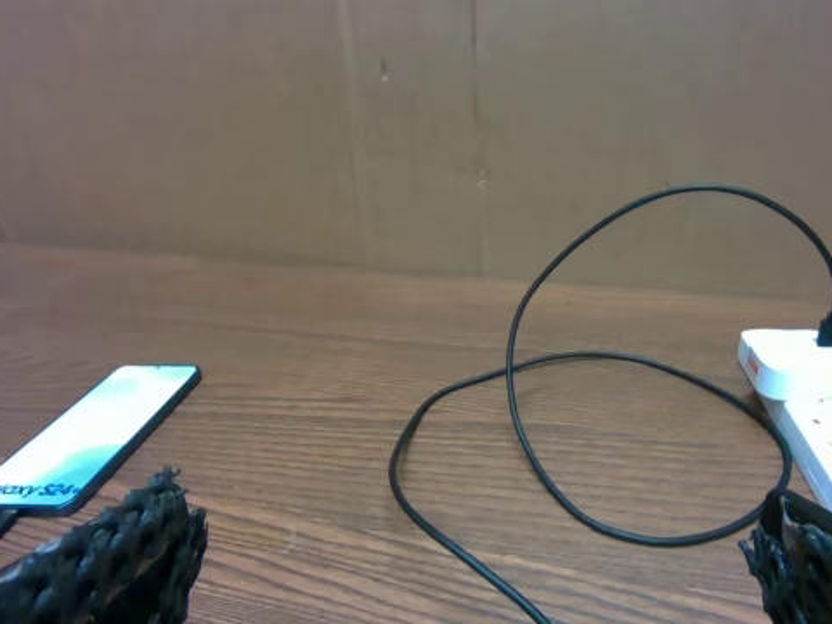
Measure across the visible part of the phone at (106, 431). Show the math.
Real size ~ 15.8 cm
Edge pixels: (12, 509), (187, 365)
Size in pixels = sqrt((187 - 12)**2 + (509 - 365)**2) = 227 px
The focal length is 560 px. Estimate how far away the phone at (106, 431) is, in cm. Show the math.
Distance = focal length * real size / size in pixels = 560 * 15.8 / 227 = 39.0 cm
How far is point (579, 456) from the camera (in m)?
0.374
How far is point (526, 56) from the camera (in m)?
0.537
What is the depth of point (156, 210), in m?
0.738
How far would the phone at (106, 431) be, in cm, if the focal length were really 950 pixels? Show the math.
Distance = focal length * real size / size in pixels = 950 * 15.8 / 227 = 66.1 cm
